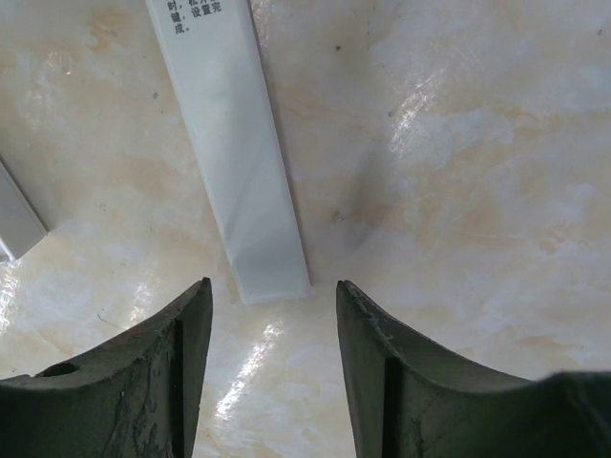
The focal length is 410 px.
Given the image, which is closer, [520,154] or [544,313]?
[520,154]

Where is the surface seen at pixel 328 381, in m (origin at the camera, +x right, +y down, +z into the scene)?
(0.011, 0.070, 0.191)

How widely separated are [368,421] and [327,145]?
0.277 ft

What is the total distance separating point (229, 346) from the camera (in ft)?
0.60

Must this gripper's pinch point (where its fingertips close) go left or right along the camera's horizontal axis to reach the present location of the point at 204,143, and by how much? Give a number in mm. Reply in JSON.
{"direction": "left", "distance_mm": 23}

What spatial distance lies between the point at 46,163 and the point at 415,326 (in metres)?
0.16

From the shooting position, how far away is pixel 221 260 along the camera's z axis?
161 millimetres

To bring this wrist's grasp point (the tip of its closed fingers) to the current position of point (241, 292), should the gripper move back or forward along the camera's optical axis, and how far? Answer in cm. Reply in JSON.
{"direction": "forward", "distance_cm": 2.0}

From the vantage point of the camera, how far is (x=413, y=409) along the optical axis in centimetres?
6.5

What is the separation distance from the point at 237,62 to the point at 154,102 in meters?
0.03

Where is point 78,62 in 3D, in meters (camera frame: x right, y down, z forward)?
(-0.073, -0.053, 0.128)

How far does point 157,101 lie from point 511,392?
128 mm

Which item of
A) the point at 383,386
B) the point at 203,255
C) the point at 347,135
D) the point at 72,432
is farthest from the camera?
the point at 203,255

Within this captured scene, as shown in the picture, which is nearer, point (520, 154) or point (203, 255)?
point (520, 154)

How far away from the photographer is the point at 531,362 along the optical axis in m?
0.18

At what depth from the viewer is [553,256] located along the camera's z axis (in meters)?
0.16

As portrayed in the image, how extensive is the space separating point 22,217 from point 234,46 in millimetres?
100

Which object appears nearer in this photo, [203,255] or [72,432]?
[72,432]

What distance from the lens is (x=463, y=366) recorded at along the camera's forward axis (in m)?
0.08

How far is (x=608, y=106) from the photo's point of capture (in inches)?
5.14

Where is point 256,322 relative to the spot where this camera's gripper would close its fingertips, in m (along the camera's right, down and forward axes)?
(-0.010, 0.018, 0.027)

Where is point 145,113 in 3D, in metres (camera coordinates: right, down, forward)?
(-0.053, -0.039, 0.135)

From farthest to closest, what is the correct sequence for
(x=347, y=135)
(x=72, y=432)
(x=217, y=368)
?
1. (x=217, y=368)
2. (x=347, y=135)
3. (x=72, y=432)

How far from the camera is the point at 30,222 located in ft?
0.49

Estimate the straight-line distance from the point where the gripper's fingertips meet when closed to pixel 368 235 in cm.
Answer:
4.0

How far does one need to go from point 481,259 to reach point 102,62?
0.15 m

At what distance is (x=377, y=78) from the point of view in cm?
12.8
